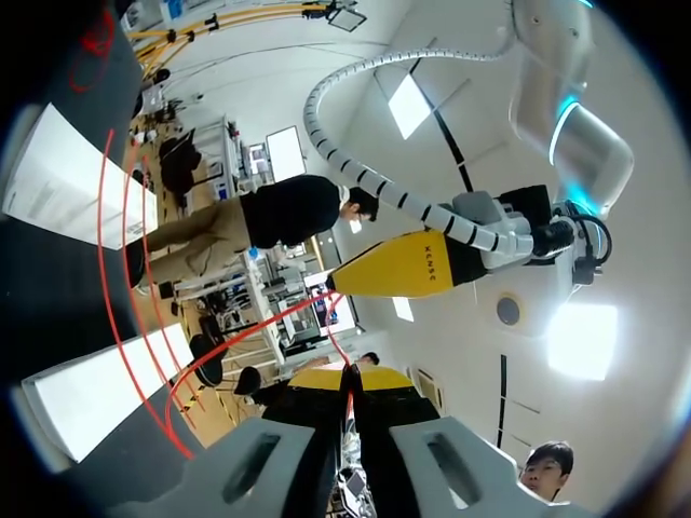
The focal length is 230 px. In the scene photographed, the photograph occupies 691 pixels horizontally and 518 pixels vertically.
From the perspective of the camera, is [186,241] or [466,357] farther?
[466,357]

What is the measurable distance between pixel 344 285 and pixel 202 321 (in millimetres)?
2333

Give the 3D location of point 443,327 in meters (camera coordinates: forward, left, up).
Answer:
(2.727, -1.201, -0.829)

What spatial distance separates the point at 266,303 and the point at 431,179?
205.1 centimetres

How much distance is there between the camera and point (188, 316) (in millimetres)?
1617

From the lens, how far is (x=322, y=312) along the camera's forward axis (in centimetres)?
216.7

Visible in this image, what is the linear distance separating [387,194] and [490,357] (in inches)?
101.01

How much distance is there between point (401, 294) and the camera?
0.299 ft

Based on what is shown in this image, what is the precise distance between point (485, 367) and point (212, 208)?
9.460 ft

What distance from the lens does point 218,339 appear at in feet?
6.404

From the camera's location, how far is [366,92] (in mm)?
2676

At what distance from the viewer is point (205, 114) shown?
6.436ft

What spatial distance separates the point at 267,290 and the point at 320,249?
3890mm

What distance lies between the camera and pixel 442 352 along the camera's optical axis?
285.8 cm

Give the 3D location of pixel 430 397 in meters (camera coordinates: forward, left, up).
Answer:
(3.481, -1.449, -2.452)

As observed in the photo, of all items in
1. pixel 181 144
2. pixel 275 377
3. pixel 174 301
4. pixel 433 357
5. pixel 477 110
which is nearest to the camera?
pixel 181 144

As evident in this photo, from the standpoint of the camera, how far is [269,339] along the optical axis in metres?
1.588

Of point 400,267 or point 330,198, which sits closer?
point 400,267

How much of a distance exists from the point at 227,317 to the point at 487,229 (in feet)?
9.594

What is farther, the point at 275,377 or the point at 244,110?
the point at 275,377

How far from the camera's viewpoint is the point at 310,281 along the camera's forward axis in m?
2.185

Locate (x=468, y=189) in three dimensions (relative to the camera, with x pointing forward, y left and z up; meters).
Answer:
(1.771, -1.045, 0.670)

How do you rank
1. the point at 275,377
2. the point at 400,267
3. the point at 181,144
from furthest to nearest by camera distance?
1. the point at 275,377
2. the point at 181,144
3. the point at 400,267
